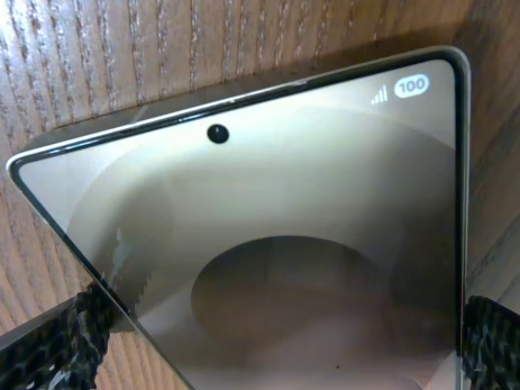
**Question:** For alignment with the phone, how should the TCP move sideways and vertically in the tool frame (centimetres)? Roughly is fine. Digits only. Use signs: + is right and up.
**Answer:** [-1, +4]

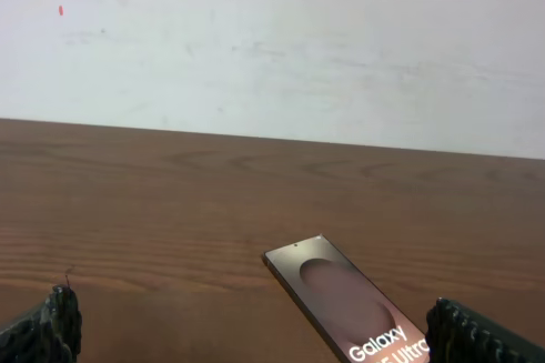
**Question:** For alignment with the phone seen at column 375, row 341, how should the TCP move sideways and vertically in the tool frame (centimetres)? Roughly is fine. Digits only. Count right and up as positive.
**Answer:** [+9, -16]

